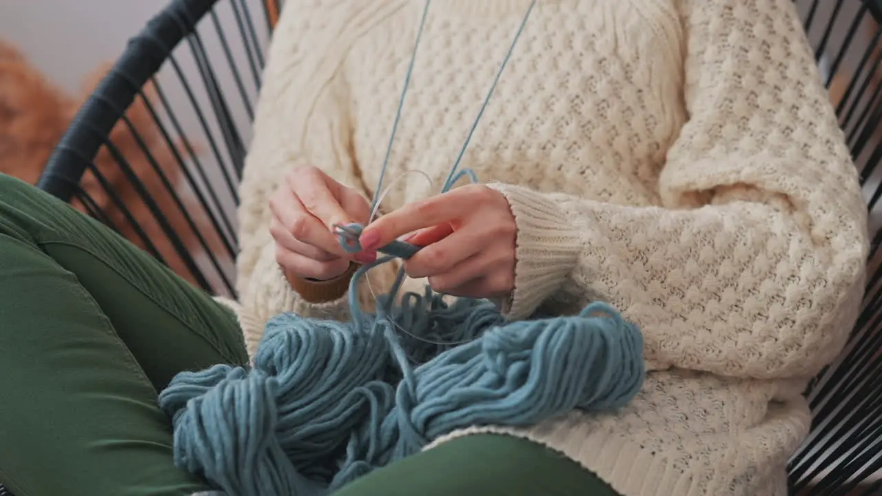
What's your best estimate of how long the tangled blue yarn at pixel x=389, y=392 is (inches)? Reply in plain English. The physical length of the tangled blue yarn at pixel x=389, y=392 comes to roughly 12.6 inches.
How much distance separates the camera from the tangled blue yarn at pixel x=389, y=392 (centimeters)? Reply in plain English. The depth of the tangled blue yarn at pixel x=389, y=392 is 88.9 centimeters.
